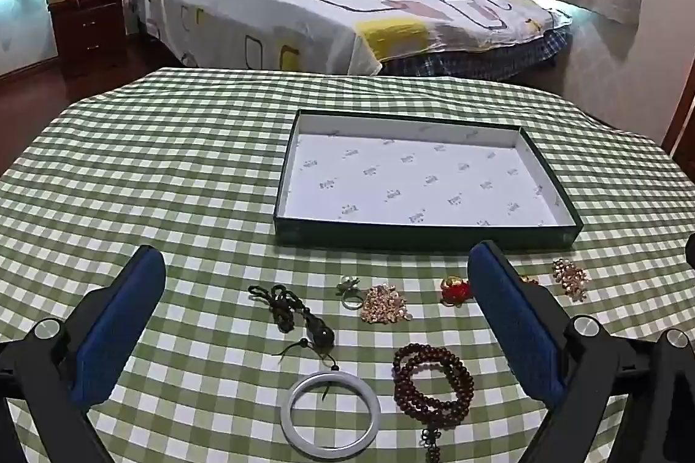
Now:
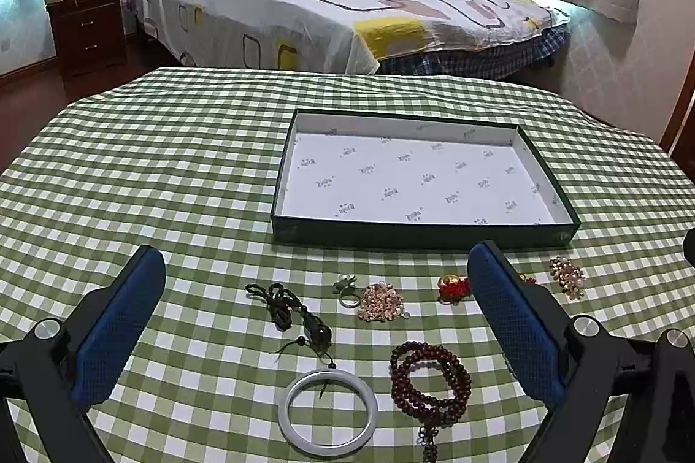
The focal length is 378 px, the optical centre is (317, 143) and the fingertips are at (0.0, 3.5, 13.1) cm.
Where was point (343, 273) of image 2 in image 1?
[345, 275]
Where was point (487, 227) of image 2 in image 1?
[490, 229]
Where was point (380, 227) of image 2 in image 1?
[382, 229]
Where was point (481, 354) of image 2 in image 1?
[484, 356]
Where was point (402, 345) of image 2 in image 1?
[405, 347]
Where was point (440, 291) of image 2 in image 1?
[443, 293]
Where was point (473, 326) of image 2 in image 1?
[475, 328]
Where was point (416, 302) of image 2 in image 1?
[419, 304]
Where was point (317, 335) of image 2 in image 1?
[320, 337]
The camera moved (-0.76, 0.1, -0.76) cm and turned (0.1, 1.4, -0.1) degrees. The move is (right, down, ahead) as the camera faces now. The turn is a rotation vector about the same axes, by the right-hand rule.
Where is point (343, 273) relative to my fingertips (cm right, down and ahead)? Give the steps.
Match in image 1: (345, 275)
Lens distortion: small
With the camera's turn undone = (345, 275) rotated by (-0.1, -1.4, 0.1) degrees = (336, 276)
Disparity in x = 336 − 343 = -7 px, too small to triangulate
Depth by eye ≈ 32.9 cm
Right of the camera ≈ 2.3 cm
Down from the camera ≈ 11.9 cm
Offset = (right, down, depth) − fingertips = (2.3, 11.9, 32.9) − (0.0, 3.5, 13.1) = (2.3, 8.4, 19.8) cm
Between the fingers? no
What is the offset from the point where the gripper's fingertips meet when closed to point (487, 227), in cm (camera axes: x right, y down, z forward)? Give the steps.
Match in image 1: (490, 229)
Lens distortion: too large to triangulate
Depth by eye ≈ 33.1 cm
Right of the camera ≈ 16.4 cm
Down from the camera ≈ 8.1 cm
Offset = (right, down, depth) − fingertips = (16.4, 8.1, 33.1) − (0.0, 3.5, 13.1) = (16.4, 4.6, 20.0) cm
Between the fingers? no
